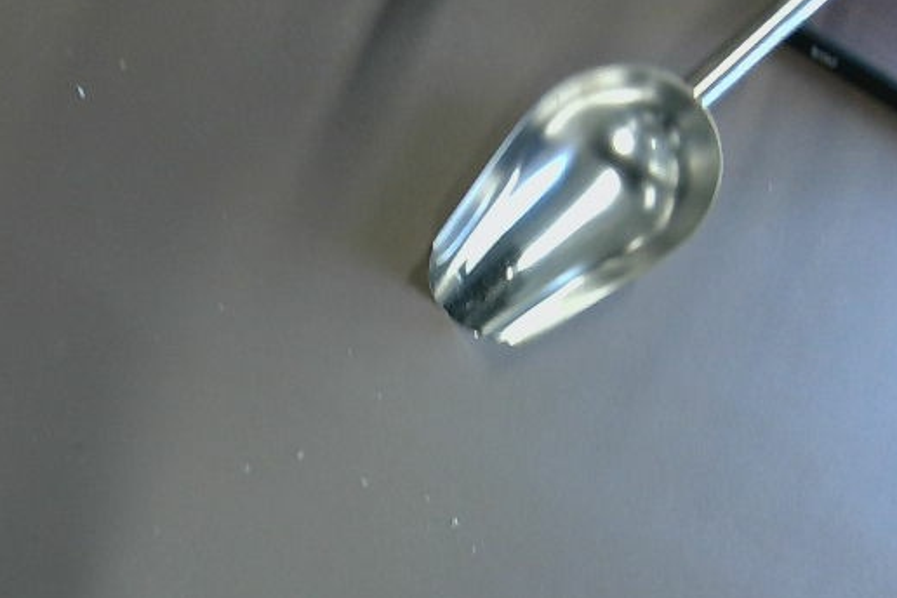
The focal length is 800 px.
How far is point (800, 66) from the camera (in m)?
0.427
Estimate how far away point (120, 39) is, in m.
0.374
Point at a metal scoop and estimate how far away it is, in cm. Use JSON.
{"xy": [602, 179], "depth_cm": 38.6}
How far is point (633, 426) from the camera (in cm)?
42.0
